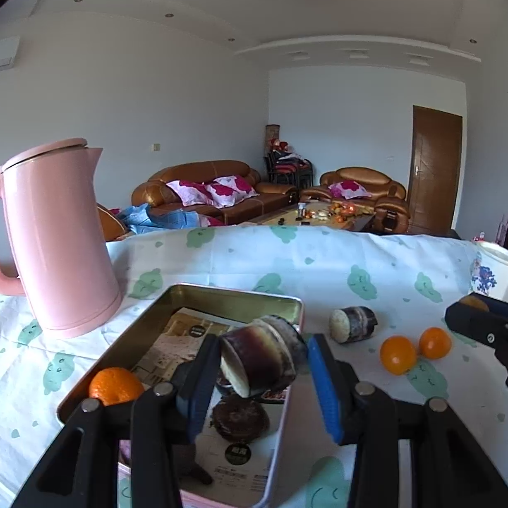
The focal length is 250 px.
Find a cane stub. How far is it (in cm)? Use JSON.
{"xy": [259, 358], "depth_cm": 11.1}
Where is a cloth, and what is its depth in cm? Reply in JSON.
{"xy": [355, 259], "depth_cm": 38.4}
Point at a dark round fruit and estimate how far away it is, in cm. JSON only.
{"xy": [239, 416], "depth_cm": 15.4}
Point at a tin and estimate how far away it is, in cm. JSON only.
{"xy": [173, 308], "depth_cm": 28.2}
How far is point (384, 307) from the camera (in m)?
0.320
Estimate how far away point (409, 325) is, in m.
0.281
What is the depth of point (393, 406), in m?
0.066
